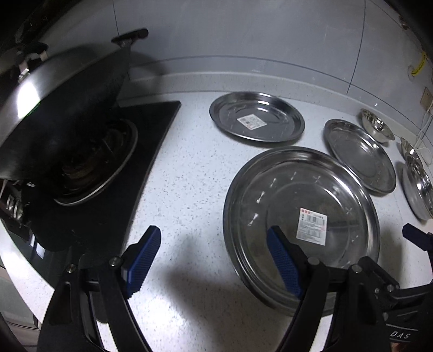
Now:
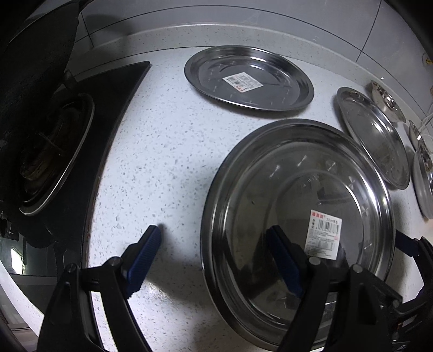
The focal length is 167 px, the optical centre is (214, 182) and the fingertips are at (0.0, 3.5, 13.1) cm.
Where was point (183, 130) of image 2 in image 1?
[209, 154]
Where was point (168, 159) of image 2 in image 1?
[199, 172]
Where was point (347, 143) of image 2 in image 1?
[330, 161]
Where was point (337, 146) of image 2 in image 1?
[322, 165]
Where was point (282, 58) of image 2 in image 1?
[282, 101]
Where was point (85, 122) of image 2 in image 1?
[131, 142]
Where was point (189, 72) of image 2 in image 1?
[213, 112]
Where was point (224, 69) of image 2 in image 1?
[238, 111]
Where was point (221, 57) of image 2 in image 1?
[236, 101]
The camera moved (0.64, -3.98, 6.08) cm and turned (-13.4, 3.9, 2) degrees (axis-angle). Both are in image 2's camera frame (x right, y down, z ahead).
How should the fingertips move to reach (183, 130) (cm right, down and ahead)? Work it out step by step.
Same point in image 1: (209, 154)
Lens distortion: too large to triangulate
Estimated depth ≈ 15.7 cm
Right of the camera ≈ -3.1 cm
Down from the camera ≈ -5.1 cm
From the fingertips = (right, down, depth) - fingertips = (-3.1, -5.1, 15.7) - (0.0, 3.5, 13.1) = (-3.1, -8.6, 2.6) cm
Would closing now pinch that exact spot? no
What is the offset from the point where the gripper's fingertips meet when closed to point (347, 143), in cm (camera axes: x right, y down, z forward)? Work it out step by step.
Same point in image 1: (330, 161)
Lens distortion: too large to triangulate
Estimated depth ≈ 13.6 cm
Right of the camera ≈ 14.7 cm
Down from the camera ≈ -4.3 cm
From the fingertips = (right, down, depth) - fingertips = (14.7, -4.3, 13.6) - (0.0, 3.5, 13.1) = (14.7, -7.8, 0.5) cm
Would closing now pinch that exact spot? no
